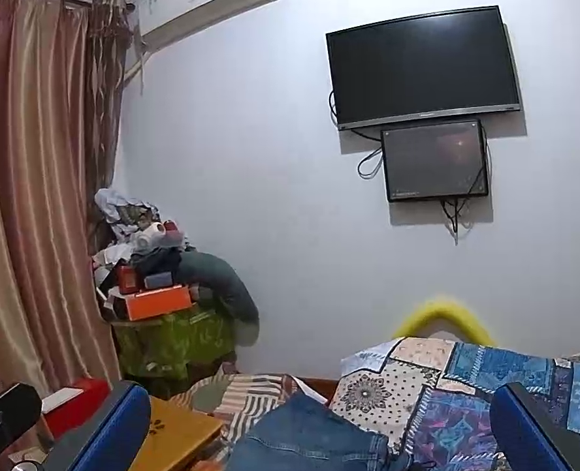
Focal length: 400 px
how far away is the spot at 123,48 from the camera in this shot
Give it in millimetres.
Its depth is about 2191 millimetres.
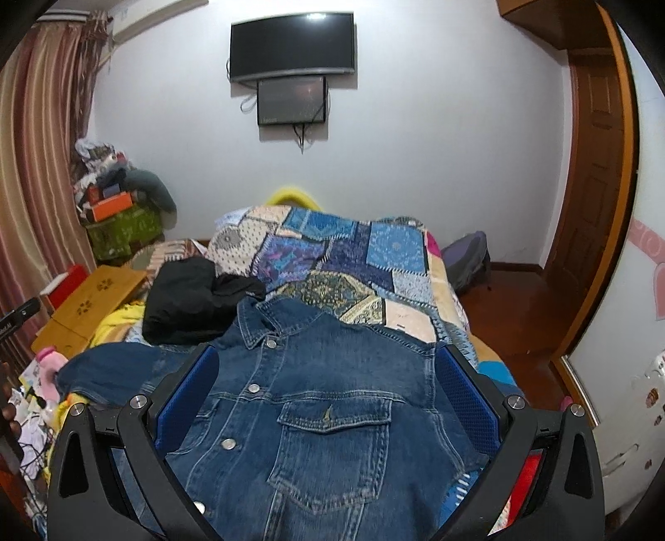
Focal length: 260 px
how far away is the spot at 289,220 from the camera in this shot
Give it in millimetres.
Its depth is about 872 millimetres.
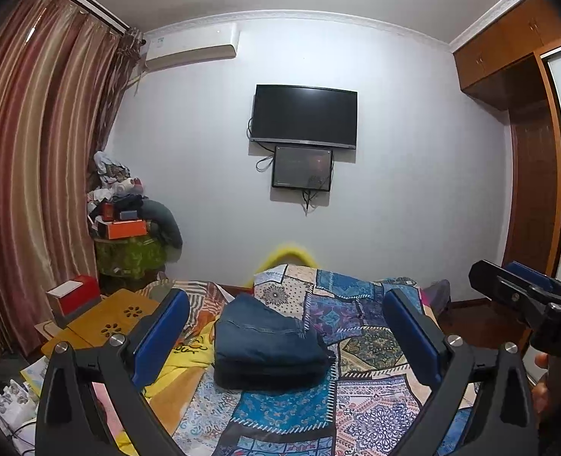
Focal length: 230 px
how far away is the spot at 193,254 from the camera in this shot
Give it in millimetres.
Its depth is about 1751 millimetres.
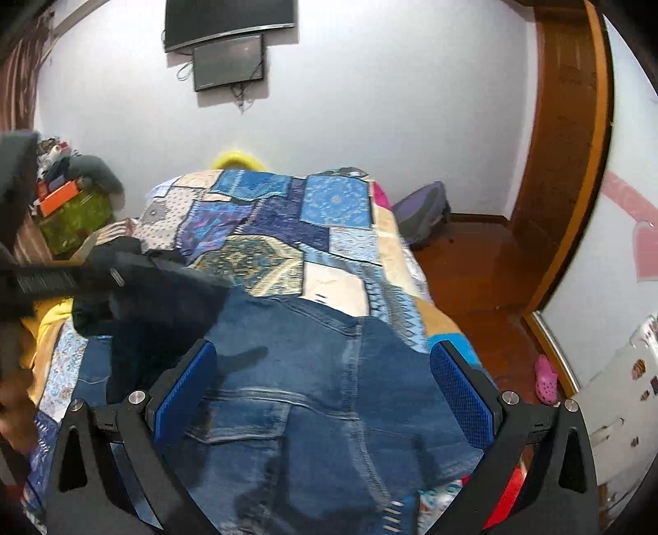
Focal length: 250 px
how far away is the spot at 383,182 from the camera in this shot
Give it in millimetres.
Its depth is about 1558 millimetres.
